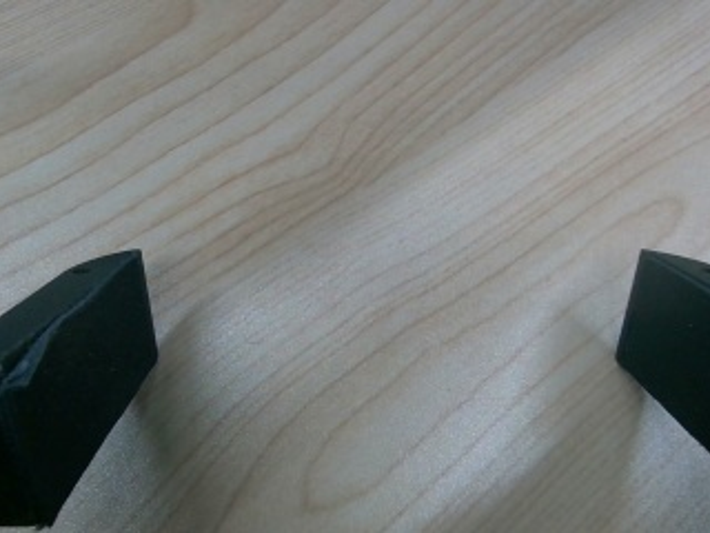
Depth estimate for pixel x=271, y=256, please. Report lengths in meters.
Pixel x=271, y=256 lies at roughly 0.138 meters from the camera.
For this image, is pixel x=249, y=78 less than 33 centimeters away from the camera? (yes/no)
Yes.
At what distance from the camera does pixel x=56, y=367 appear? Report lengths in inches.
Measured from the camera, pixel x=56, y=367 is 2.5 inches away.
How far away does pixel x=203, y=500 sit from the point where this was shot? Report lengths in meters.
In this image, the depth of pixel x=203, y=500 is roughly 0.115 meters.
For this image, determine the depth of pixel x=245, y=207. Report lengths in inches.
Pixel x=245, y=207 sits 5.6 inches from the camera.
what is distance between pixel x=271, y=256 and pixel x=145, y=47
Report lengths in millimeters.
The straight-line distance between pixel x=271, y=256 and pixel x=145, y=47 is 90 millimeters.
